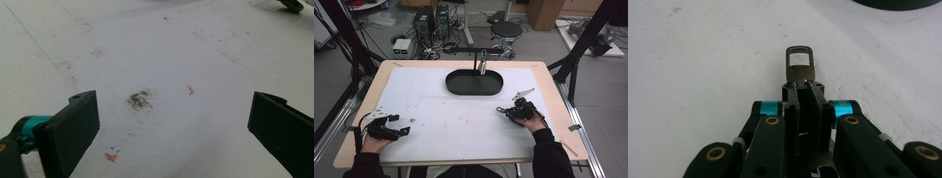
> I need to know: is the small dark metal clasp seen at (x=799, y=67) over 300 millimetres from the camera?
no
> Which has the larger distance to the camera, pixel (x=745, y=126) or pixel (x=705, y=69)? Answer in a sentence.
Of pixel (x=745, y=126) and pixel (x=705, y=69), the one sitting further away is pixel (x=705, y=69).
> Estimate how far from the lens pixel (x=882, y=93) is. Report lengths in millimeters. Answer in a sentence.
The distance from the camera to pixel (x=882, y=93) is 130 millimetres.
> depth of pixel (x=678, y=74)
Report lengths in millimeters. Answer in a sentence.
The camera sees pixel (x=678, y=74) at a depth of 148 millimetres.
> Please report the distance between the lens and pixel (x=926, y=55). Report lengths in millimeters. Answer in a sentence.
Pixel (x=926, y=55) is at a depth of 139 millimetres.
